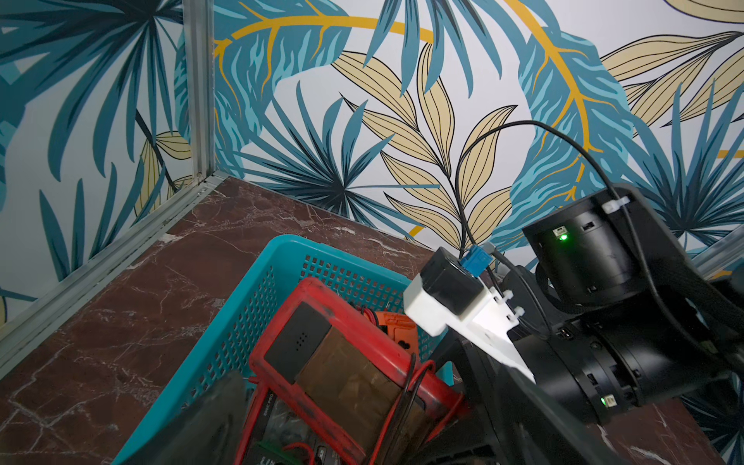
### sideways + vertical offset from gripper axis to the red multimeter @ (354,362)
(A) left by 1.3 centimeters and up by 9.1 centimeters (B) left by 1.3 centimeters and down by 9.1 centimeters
(B)

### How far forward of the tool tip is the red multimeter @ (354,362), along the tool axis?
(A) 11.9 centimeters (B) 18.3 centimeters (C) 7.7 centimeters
(C)

